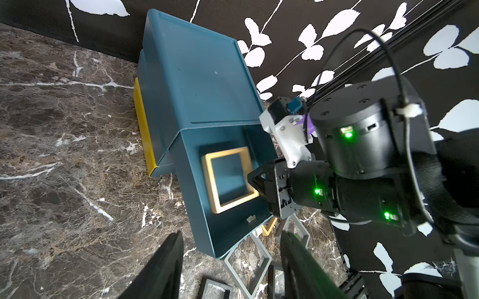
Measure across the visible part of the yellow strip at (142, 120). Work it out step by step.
Actual size ≈ 19.5 cm
Endpoints: (135, 81), (153, 171)
Size in the image = √((153 - 135)² + (171 - 81)²) = 92 px
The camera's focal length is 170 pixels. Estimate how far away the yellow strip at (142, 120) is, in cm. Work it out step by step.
Depth = focal length × actual size / size in the image = 170 × 19.5 / 92 = 36.0 cm
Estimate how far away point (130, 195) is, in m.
0.345
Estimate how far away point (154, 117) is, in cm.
29.5
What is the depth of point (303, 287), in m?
0.068
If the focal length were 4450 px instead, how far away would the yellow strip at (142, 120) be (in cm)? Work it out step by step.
Depth = focal length × actual size / size in the image = 4450 × 19.5 / 92 = 943.2 cm
